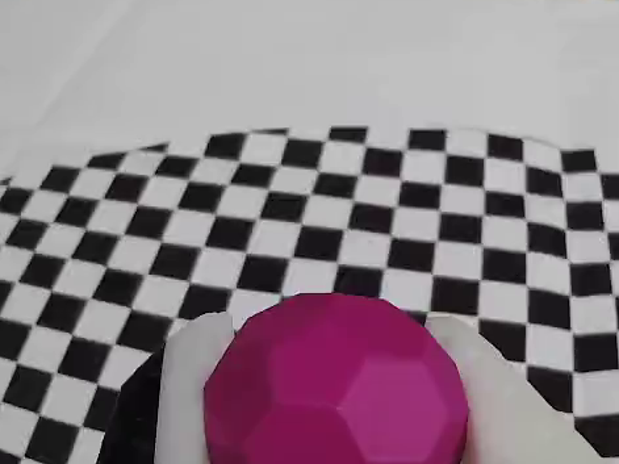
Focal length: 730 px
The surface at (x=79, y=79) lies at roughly 42.8 cm from the camera.
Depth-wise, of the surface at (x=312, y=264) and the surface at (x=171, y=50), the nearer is the surface at (x=312, y=264).
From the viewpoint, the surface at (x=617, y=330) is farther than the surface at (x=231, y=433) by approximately 18.6 cm.
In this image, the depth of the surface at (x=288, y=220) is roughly 33.0 cm.
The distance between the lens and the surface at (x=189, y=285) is 30.5 cm.
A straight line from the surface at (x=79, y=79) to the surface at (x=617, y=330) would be 34.3 cm long.
